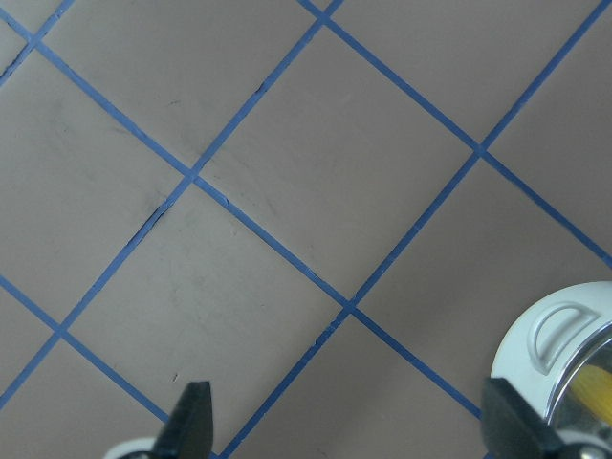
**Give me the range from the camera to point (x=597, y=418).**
Approx. 0.462 m

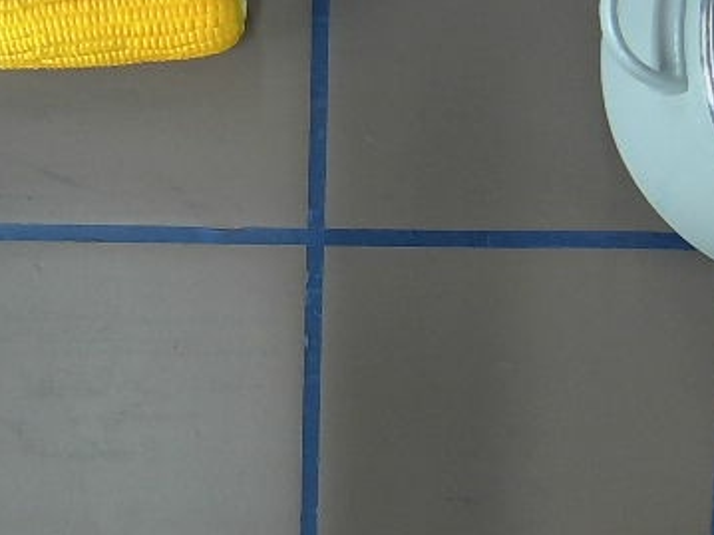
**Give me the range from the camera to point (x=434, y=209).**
Approx. 0.522 m

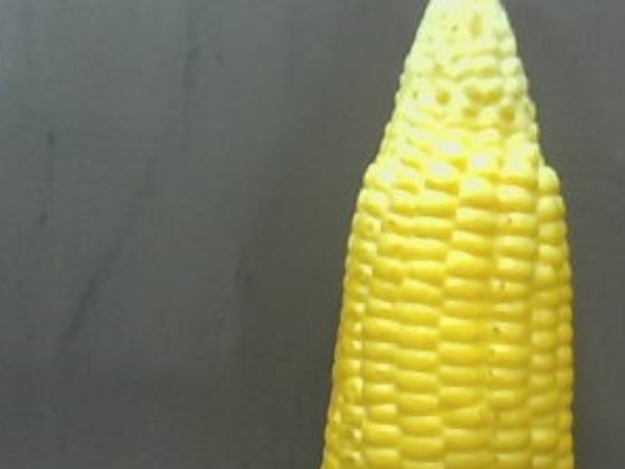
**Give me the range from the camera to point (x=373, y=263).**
Approx. 0.172 m

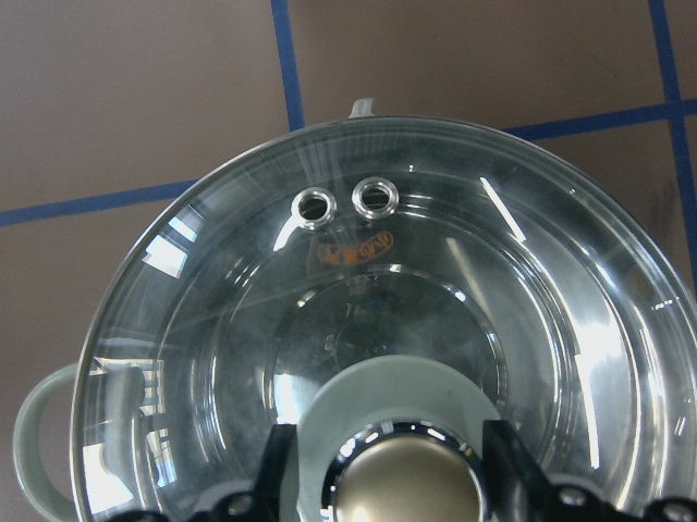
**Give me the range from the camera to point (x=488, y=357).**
Approx. 0.263 m

